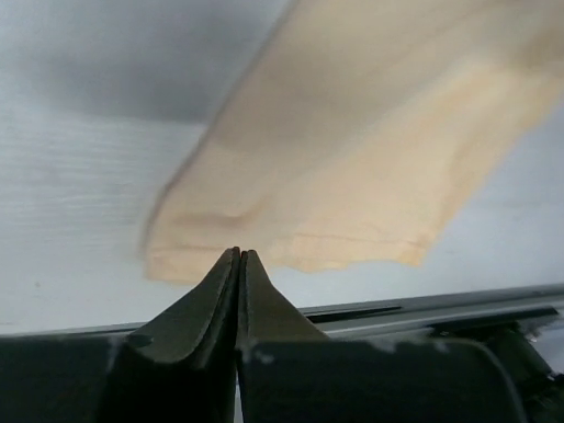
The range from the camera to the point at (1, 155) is 16.4 cm.
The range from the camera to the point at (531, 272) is 43.2 cm.
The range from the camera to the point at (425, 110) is 22.9 cm.
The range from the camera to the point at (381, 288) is 34.8 cm.
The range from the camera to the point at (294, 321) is 8.5 cm.
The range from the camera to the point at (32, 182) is 17.6 cm.
